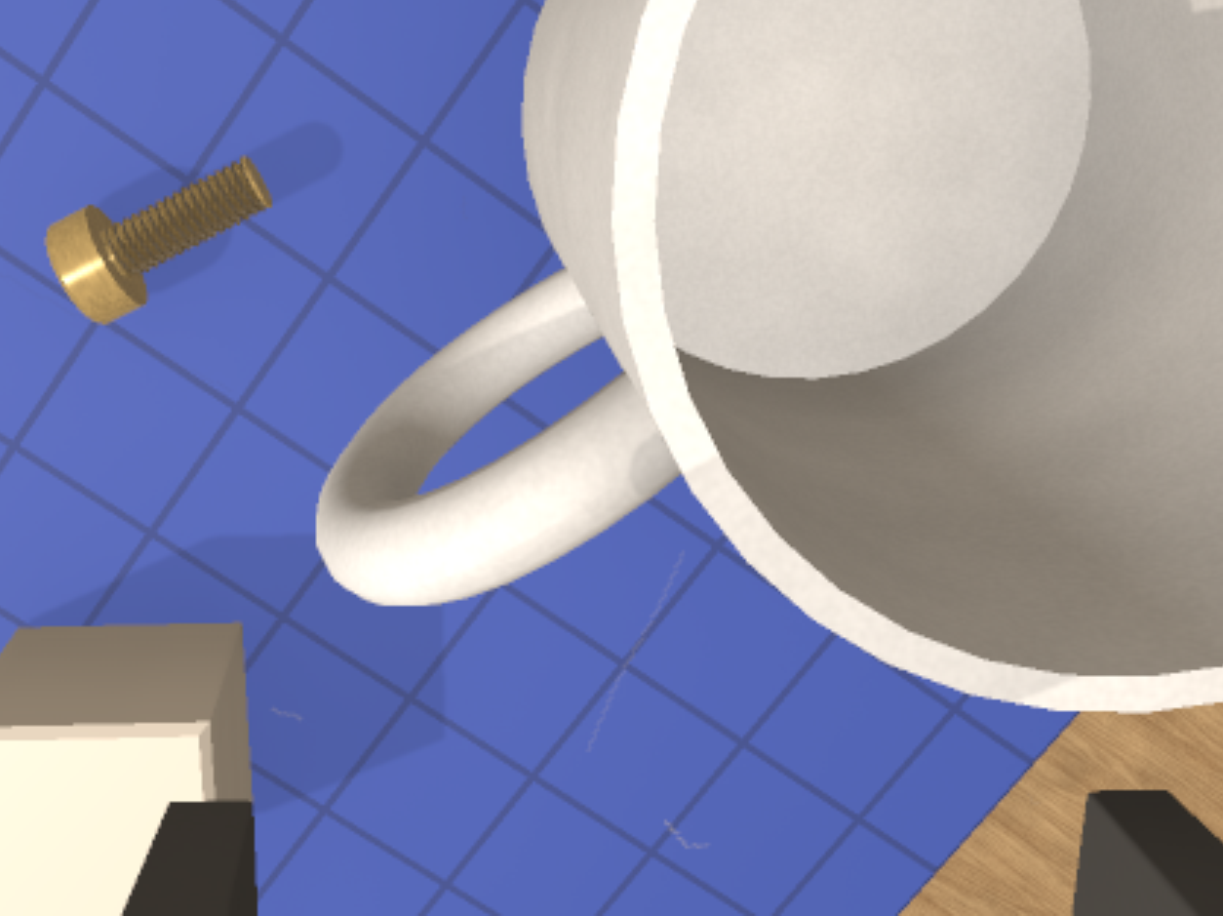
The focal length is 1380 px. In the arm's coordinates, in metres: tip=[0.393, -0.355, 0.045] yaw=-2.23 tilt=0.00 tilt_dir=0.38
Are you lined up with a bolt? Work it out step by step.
Bolt: pixel (121, 253)
Spot straight below the gripper: (565, 504)
Gap right in the image ≈ -0.061 m
Gap up in the image ≈ 0.039 m
Image right, in the arm's axes = (cos(yaw), sin(yaw)) = (cos(-2.23), sin(-2.23)) = (-0.612, -0.790)
Image up, in the arm's axes = (-sin(yaw), cos(yaw)) = (0.790, -0.612)
Move = gap right · image right + gap up · image up = -0.061 · (-0.612, -0.790) + 0.039 · (0.790, -0.612) = (0.068, 0.024) m
New position = tip + move = (0.393, -0.355) + (0.068, 0.024) = (0.461, -0.331) m
Length of the move = √(0.068² + 0.024²) = 0.072 m
Lined up (within 0.02 m)? 0.072 ≥ 0.02, so no
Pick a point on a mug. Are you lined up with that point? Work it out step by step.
Mug: pixel (955, 270)
Spot straight below the gripper: (565, 504)
Gap right in the image ≈ 0.054 m
Gap up in the image ≈ 0.035 m
Image right, in the arm's axes = (cos(yaw), sin(yaw)) = (cos(-2.23), sin(-2.23)) = (-0.612, -0.790)
Image up, in the arm's axes = (-sin(yaw), cos(yaw)) = (0.790, -0.612)
Move = gap right · image right + gap up · image up = 0.054 · (-0.612, -0.790) + 0.035 · (0.790, -0.612) = (-0.005, -0.064) m
New position = tip + move = (0.393, -0.355) + (-0.005, -0.064) = (0.388, -0.419) m
Length of the move = √((-0.005)² + (-0.064)²) = 0.064 m
Lined up (within 0.02 m)? 0.064 ≥ 0.02, so no
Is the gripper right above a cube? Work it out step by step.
Cube: pixel (92, 759)
Spot straight below the gripper: (565, 504)
Gap right in the image ≈ -0.063 m
Gap up in the image ≈ -0.023 m
Image right, in the arm's axes = (cos(yaw), sin(yaw)) = (cos(-2.23), sin(-2.23)) = (-0.612, -0.790)
Image up, in the arm's axes = (-sin(yaw), cos(yaw)) = (0.790, -0.612)
Move = gap right · image right + gap up · image up = -0.063 · (-0.612, -0.790) + (-0.023) · (0.790, -0.612) = (0.020, 0.064) m
New position = tip + move = (0.393, -0.355) + (0.020, 0.064) = (0.413, -0.291) m
Length of the move = √(0.020² + 0.064²) = 0.067 m
Lined up (within 0.02 m)? 0.067 ≥ 0.02, so no
